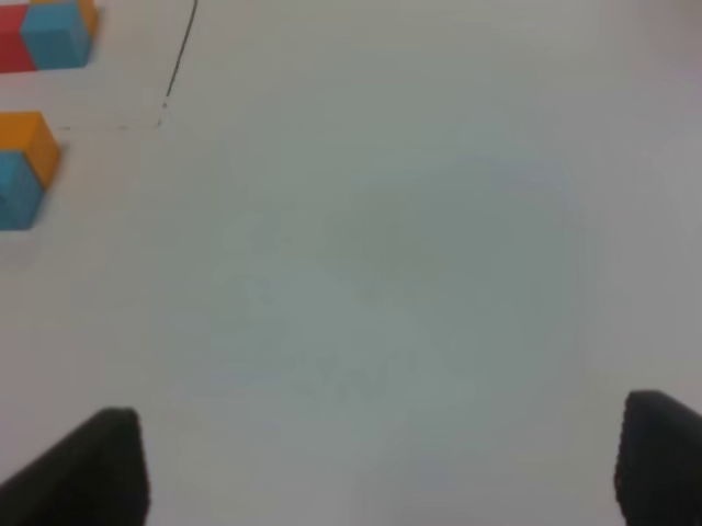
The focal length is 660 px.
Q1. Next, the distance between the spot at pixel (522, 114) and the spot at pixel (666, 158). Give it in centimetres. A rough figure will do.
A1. About 10cm, straight-line.

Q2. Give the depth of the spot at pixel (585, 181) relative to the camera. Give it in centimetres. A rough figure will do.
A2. 42cm.

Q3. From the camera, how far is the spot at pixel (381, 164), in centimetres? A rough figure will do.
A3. 43cm from the camera.

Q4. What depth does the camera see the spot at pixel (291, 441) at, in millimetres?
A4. Looks like 319mm.

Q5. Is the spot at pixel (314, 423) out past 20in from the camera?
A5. No

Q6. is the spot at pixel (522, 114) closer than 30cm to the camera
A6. No

